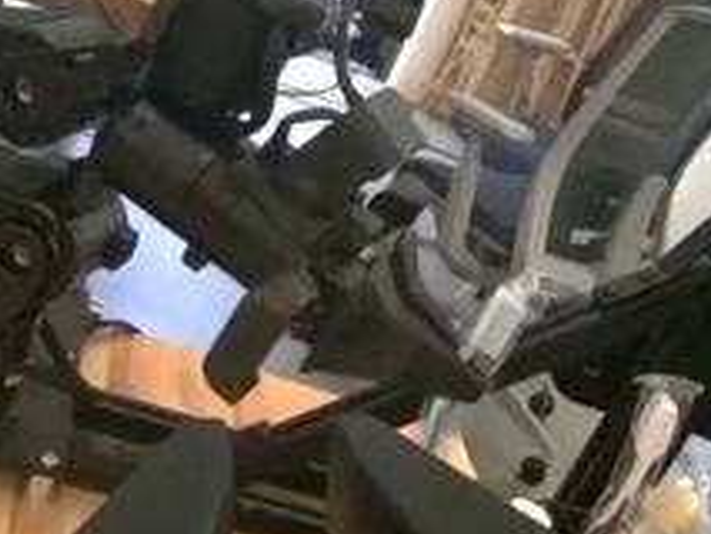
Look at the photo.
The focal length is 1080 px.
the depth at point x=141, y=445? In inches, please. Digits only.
24.6
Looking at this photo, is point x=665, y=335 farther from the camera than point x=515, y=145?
No.
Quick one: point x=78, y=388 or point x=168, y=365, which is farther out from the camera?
point x=168, y=365
